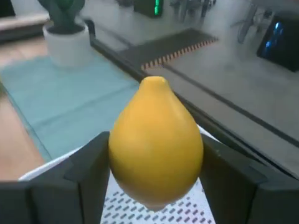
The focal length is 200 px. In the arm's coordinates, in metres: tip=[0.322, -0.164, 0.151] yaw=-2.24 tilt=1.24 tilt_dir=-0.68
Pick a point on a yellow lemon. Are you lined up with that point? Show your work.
Yellow lemon: at (156, 142)
Where the gripper would land if lowered straight down: (152, 145)
Offset right in the image ≈ -0.002 m
Offset up in the image ≈ -0.018 m
Image right, in the arm's axes = (cos(yaw), sin(yaw)) = (cos(-2.24), sin(-2.24)) = (-0.620, -0.784)
Image up, in the arm's axes = (-sin(yaw), cos(yaw)) = (0.784, -0.620)
Move = offset right × image right + offset up × image up = -0.002 × (-0.620, -0.784) + (-0.018) × (0.784, -0.620) = (-0.013, 0.013) m
Target = tip + move = (0.322, -0.164) + (-0.013, 0.013) = (0.309, -0.151) m
Distance to move = √((-0.013)² + 0.013²) = 0.018 m
Lined up (within 0.02 m)? 0.018 < 0.02, so yes
